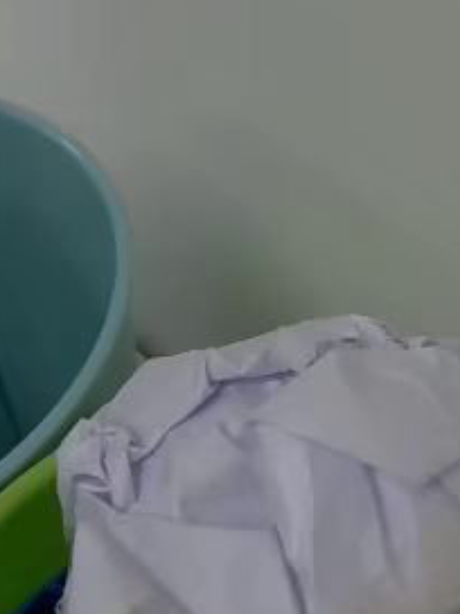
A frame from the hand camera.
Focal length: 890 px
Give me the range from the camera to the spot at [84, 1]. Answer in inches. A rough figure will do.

15 inches

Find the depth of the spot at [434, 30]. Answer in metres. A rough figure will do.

0.25 metres

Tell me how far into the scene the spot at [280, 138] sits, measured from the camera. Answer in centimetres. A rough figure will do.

33 centimetres

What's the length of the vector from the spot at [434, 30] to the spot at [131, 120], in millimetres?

178 millimetres

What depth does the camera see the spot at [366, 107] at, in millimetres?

287 millimetres

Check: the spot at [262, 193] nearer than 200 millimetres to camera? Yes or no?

no

